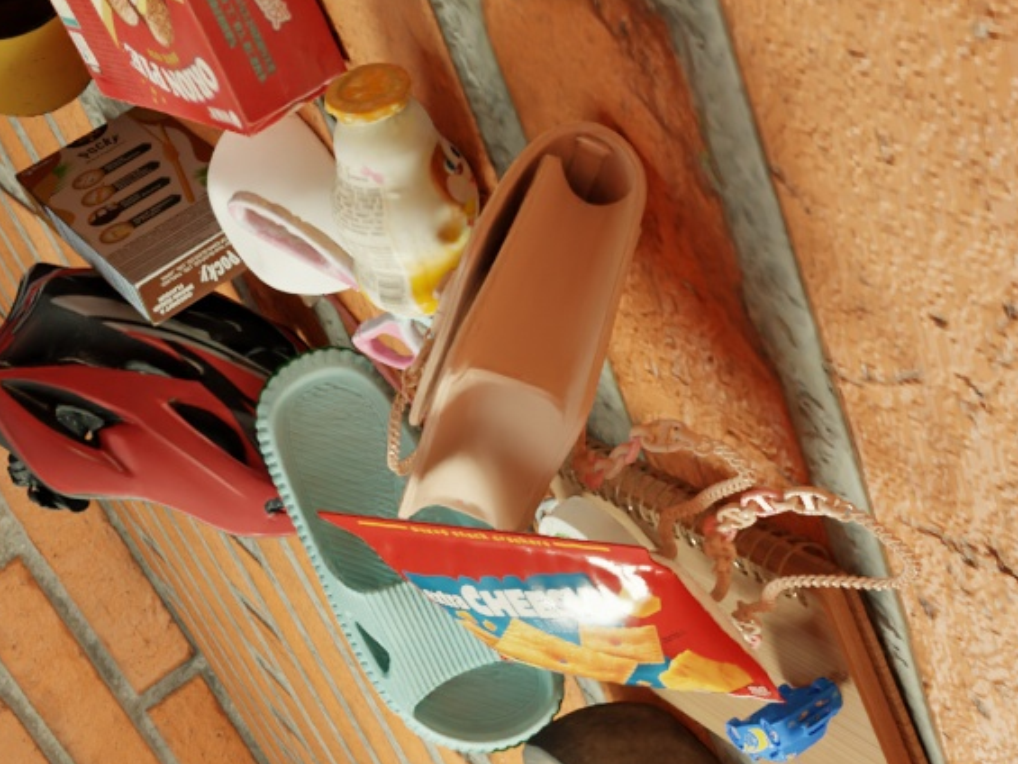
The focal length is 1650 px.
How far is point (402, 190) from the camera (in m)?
0.67
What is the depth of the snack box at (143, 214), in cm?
102.7
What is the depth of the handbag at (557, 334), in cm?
63.2
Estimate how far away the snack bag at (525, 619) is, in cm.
60.9
